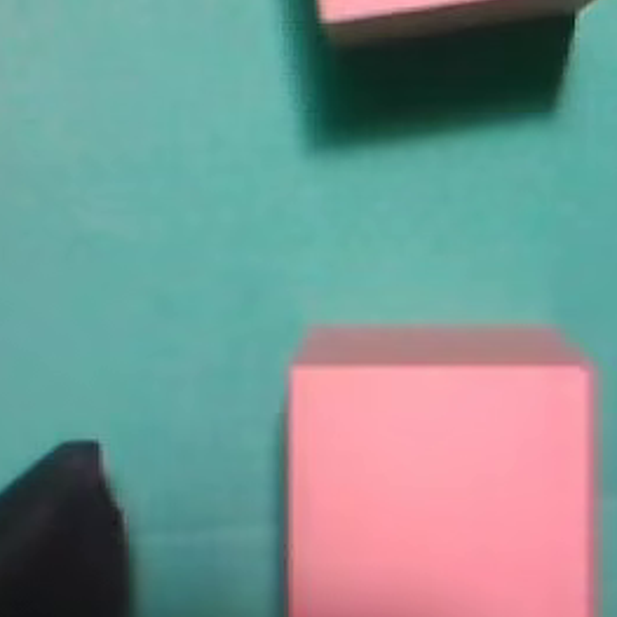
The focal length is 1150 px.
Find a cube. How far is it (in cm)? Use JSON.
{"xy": [442, 442], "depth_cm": 11.2}
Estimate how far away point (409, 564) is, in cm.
11.2
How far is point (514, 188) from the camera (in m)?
0.141
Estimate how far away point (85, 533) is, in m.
0.107
